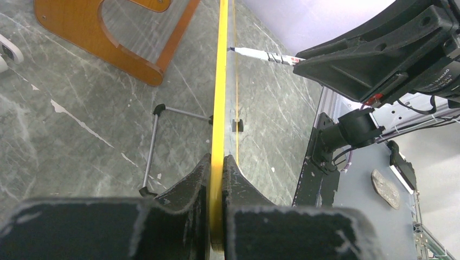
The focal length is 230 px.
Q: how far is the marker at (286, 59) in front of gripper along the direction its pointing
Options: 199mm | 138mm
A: 138mm
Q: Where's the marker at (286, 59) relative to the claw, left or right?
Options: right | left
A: right
